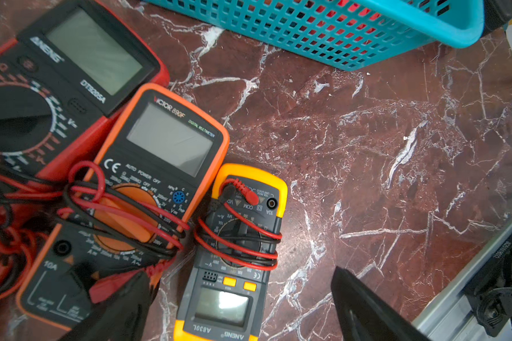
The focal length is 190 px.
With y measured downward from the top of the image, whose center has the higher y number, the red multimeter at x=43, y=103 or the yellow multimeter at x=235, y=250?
the yellow multimeter
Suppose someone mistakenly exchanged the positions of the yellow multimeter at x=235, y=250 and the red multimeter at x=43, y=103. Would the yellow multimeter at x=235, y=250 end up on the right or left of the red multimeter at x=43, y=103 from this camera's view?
left
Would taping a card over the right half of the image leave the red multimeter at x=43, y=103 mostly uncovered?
yes
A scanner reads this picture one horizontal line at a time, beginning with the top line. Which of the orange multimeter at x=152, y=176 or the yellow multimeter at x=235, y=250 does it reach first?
the orange multimeter
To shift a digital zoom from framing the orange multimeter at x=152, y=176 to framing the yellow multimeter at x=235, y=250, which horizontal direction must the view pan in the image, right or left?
right
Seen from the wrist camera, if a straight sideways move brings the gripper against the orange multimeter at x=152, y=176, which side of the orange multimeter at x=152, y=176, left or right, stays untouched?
left
